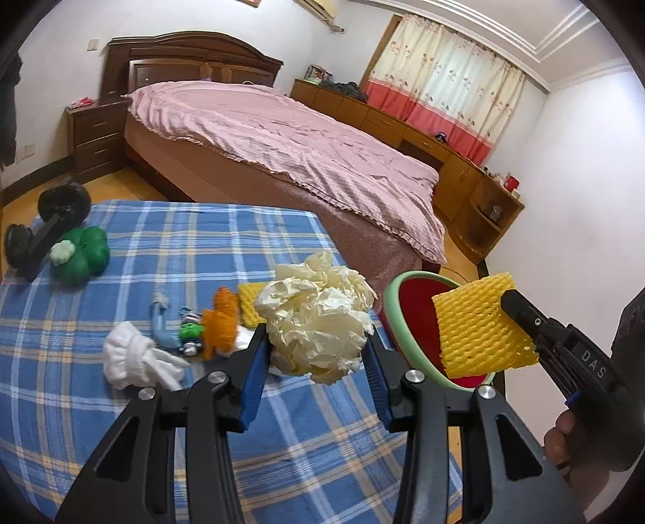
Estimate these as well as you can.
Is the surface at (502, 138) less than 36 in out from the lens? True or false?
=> false
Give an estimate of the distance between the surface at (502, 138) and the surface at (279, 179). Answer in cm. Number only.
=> 315.9
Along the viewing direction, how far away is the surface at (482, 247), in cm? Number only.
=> 216.2
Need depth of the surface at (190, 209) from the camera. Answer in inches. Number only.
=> 14.3
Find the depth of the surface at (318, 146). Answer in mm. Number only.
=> 1149
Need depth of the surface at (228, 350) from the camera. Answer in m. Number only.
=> 0.196
